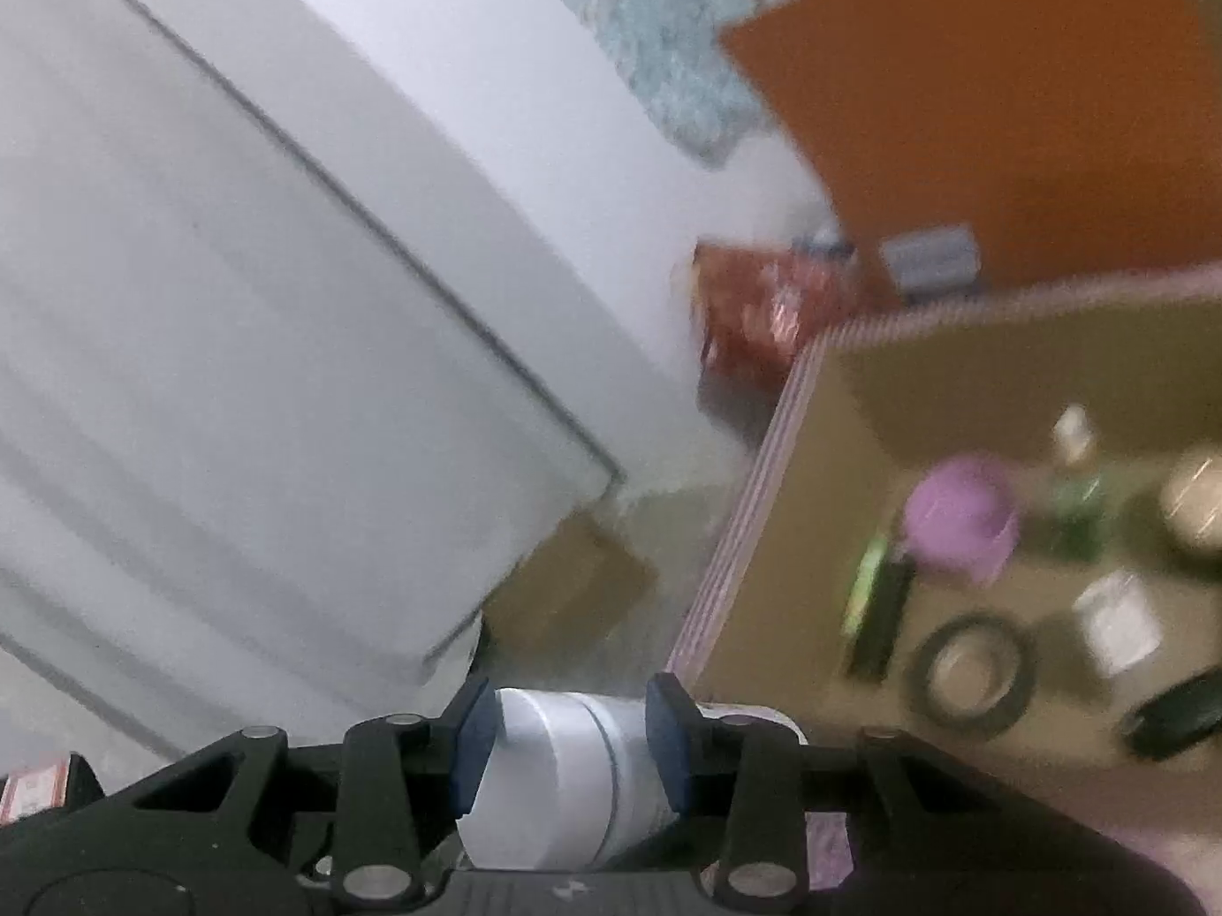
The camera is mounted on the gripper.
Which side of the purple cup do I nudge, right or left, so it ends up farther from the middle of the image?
left
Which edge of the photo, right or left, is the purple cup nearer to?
right
